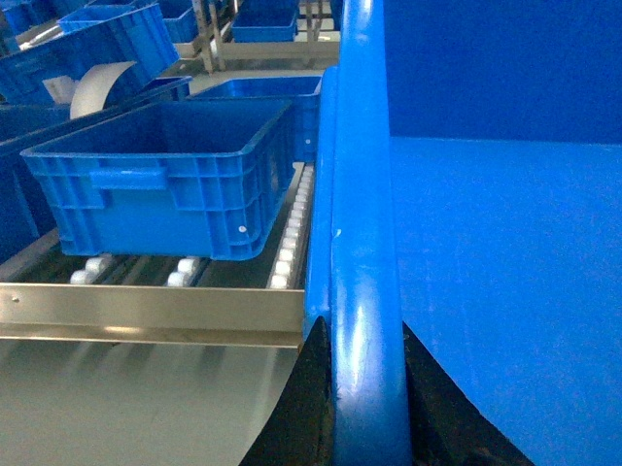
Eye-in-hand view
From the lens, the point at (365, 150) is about 10.6 centimeters away.
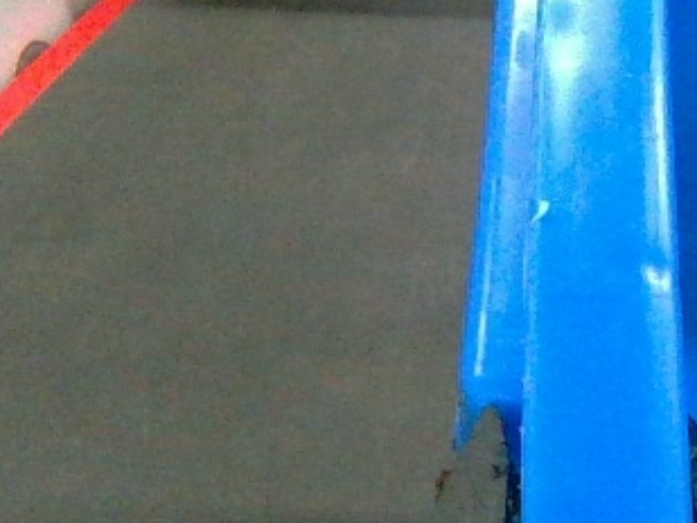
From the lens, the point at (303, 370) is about 54.8 centimeters away.
